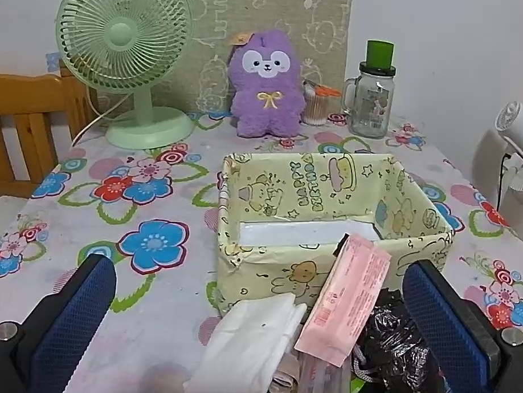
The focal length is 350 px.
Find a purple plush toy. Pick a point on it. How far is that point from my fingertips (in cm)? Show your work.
Where the fingertips would meet: pixel (257, 248), depth ~ 13.1 cm
Purple plush toy: pixel (266, 84), depth ~ 63.2 cm
Forward = object depth - fingertip depth = 63.2 - 13.1 = 50.1 cm
Right of the fingertips ~ 1.5 cm
Down from the fingertips ~ -16.7 cm
Straight-line distance = sqrt(forward**2 + right**2 + down**2) = sqrt(50.1**2 + 1.5**2 + (-16.7)**2) = 52.8 cm
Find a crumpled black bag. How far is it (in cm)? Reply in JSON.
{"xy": [397, 351], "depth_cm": 20.1}
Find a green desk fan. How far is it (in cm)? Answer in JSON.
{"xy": [126, 44], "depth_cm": 47.2}
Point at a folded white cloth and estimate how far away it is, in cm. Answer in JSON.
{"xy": [249, 347], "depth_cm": 19.5}
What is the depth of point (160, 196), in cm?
47.2
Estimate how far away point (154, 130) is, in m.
0.619
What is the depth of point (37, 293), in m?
0.295
